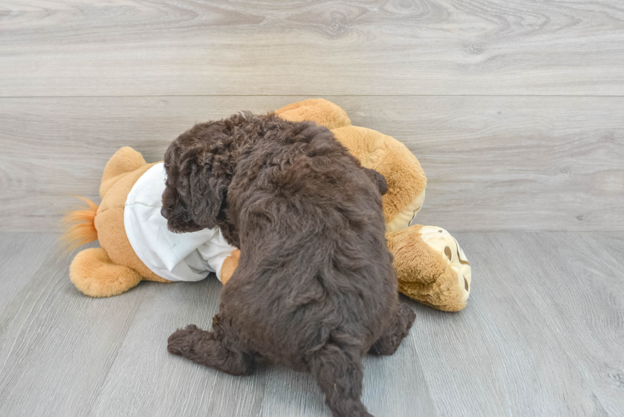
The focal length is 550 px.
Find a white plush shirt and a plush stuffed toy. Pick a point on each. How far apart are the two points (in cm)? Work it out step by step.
White plush shirt: at (167, 242), depth ≈ 61.6 cm
Plush stuffed toy: at (211, 251), depth ≈ 63.9 cm
Offset in the image plane ≈ 4.7 cm
Depth offset = 63.9 − 61.6 = 2.3 cm
Total distance = √(offset in the image plane² + depth offset²) = √(4.7² + 2.3²) = 5.2 cm
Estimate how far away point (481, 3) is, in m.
0.648
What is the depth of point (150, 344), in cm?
57.4
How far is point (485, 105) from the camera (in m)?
0.698
